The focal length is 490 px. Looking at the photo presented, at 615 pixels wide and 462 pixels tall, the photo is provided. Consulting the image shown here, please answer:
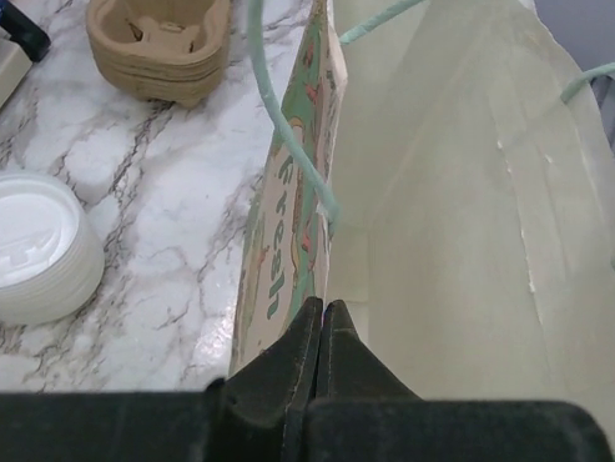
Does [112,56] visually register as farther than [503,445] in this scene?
Yes

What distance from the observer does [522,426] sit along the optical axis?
31mm

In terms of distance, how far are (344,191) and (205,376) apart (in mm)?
178

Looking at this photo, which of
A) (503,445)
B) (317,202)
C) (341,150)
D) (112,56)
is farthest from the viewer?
(112,56)

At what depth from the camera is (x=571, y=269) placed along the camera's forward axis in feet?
0.623

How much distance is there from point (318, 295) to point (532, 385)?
0.385 feet

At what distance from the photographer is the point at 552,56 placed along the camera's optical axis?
0.218m

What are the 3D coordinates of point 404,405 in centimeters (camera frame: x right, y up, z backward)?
(0.7, -1.2, -3.3)

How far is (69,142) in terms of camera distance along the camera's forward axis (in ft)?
1.442

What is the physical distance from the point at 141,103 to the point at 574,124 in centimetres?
38.3

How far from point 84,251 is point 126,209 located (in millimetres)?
85

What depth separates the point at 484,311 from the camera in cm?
23.3

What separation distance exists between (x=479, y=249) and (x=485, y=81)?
0.283 feet

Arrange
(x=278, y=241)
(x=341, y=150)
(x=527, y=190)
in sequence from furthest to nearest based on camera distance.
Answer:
(x=341, y=150) > (x=527, y=190) > (x=278, y=241)

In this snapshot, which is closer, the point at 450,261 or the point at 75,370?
the point at 450,261

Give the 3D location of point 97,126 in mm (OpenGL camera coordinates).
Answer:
(-185, 92, -450)

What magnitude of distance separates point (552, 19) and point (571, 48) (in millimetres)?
44

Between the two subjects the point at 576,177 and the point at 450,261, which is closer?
the point at 576,177

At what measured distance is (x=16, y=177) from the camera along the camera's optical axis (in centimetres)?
35.8

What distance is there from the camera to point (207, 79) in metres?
0.417

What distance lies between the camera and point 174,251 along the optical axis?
0.412 meters

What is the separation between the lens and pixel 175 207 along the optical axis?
1.406 feet

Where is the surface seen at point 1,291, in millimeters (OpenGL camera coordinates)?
(-188, -38, -313)
